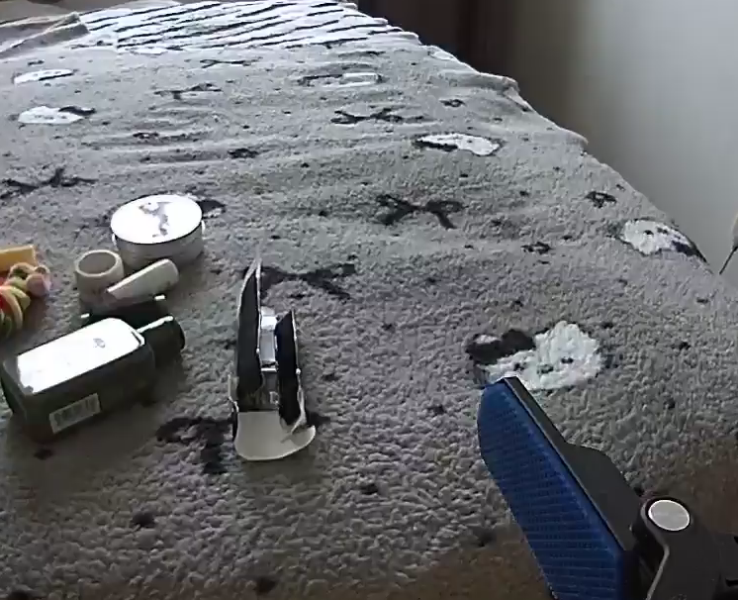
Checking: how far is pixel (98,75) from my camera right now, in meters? Around 0.773 m.
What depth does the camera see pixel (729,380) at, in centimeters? Around 37.3 cm.
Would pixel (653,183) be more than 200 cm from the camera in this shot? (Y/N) N.
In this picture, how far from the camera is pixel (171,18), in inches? Around 46.6 in.
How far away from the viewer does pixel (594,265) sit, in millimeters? Around 478 mm.
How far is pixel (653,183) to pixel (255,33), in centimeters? Around 103.7 cm.
